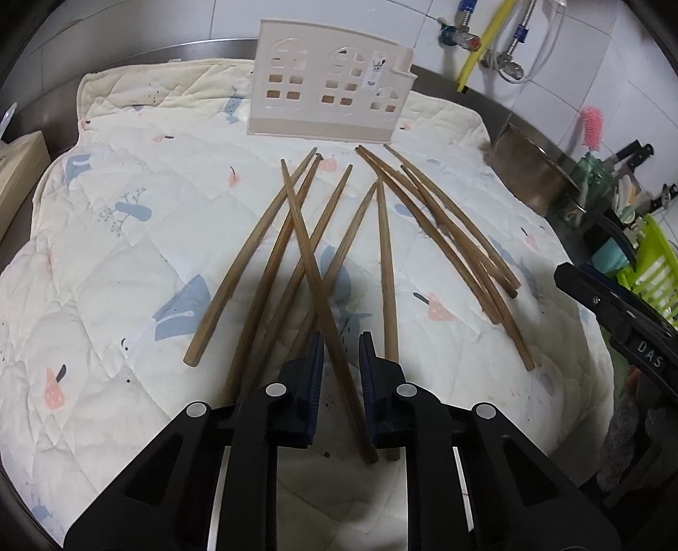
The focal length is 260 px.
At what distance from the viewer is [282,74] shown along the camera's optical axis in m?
0.209

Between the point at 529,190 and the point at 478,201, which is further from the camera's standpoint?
the point at 529,190

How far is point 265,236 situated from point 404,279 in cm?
10.3

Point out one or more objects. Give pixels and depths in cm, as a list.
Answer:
- cream house-shaped utensil holder [331,85]: 23.2 cm
- quilted mat [127,263]: 13.5 cm

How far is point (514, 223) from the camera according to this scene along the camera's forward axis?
0.288m

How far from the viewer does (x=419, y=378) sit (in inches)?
5.55

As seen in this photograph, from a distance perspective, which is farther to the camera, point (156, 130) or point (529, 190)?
point (529, 190)

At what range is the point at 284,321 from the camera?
14.5 cm

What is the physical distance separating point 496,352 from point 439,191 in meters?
0.184

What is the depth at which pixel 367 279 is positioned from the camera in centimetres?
17.6

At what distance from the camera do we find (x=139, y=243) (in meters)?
0.146

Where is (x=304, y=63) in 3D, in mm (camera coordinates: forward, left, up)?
(203, 38, 216)

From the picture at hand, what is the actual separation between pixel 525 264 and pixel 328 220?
22.1 centimetres

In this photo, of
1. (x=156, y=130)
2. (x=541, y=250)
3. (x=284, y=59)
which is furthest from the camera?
(x=541, y=250)

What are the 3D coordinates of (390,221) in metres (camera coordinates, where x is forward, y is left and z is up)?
(0.218, -0.042, 0.045)

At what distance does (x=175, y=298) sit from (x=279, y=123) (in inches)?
8.89

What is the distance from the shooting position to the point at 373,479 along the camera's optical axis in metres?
0.101

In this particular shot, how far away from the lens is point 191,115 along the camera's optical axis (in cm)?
26.1
